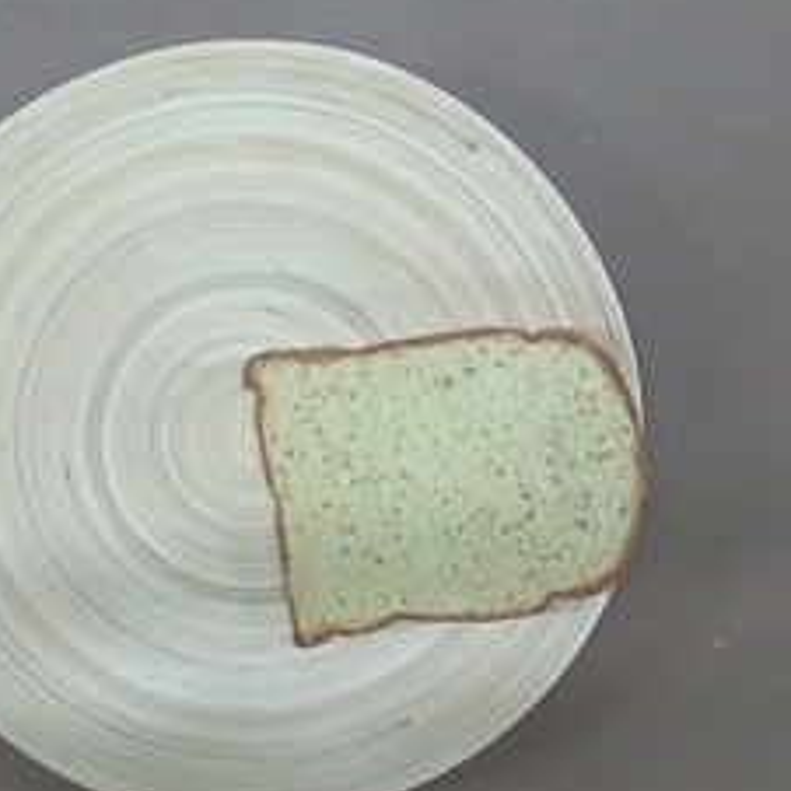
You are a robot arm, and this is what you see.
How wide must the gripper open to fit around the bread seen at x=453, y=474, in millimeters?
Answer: 139 mm.
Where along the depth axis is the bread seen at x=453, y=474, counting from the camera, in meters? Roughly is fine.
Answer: 0.51 m.
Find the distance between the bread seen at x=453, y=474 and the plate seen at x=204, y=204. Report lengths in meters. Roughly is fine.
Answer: 0.14 m.
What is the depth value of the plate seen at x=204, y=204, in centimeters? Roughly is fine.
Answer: 52 cm.
